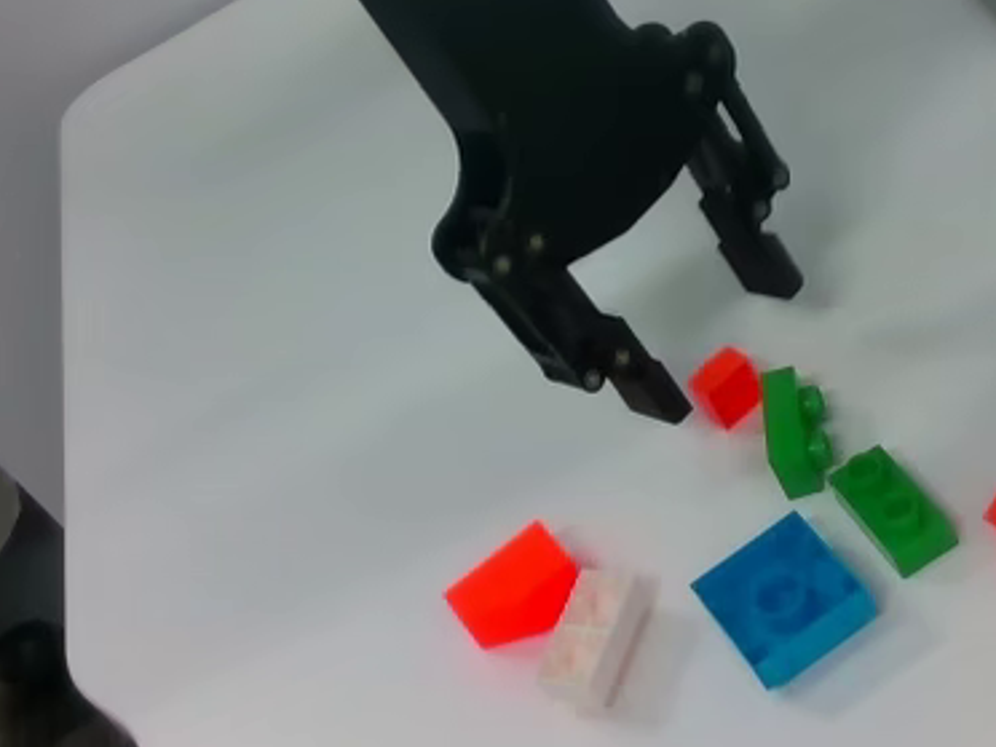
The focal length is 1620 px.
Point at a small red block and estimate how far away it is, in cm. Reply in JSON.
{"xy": [512, 595], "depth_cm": 40.9}
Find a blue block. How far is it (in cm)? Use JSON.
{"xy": [785, 601], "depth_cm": 37.7}
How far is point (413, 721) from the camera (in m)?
0.414
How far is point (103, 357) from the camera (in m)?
0.607
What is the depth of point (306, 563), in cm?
47.5
